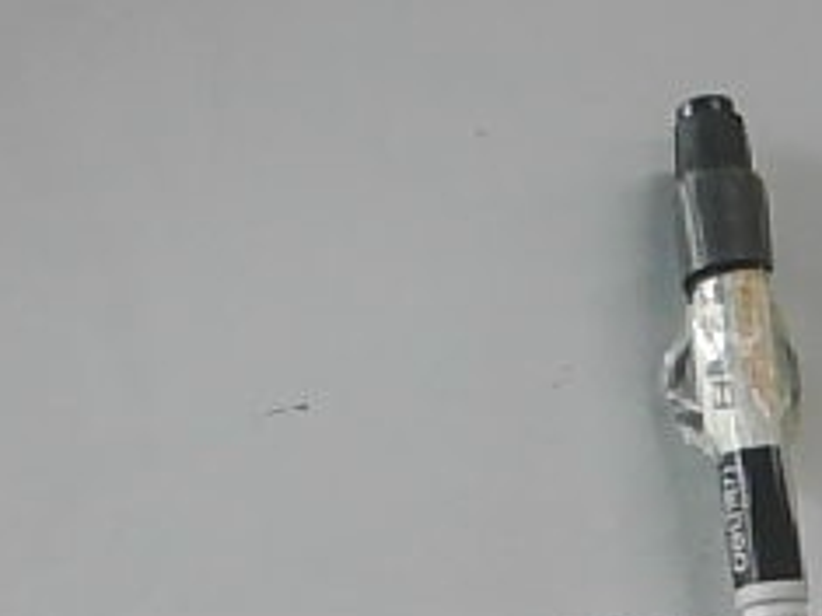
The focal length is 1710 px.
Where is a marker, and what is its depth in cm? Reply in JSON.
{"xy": [729, 372], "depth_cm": 35.6}
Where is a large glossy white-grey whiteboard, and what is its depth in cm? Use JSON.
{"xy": [15, 302], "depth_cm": 38.1}
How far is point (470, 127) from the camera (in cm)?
39.0
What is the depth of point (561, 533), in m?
0.375
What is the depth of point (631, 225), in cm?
38.7
